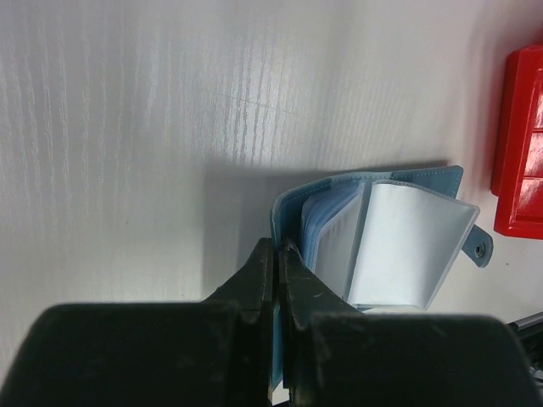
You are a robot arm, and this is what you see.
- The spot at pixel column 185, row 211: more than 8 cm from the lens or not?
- yes
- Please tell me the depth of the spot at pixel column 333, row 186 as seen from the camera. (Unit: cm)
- roughly 16.3 cm
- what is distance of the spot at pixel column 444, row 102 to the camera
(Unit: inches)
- roughly 7.5 in
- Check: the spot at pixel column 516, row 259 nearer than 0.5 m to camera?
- yes
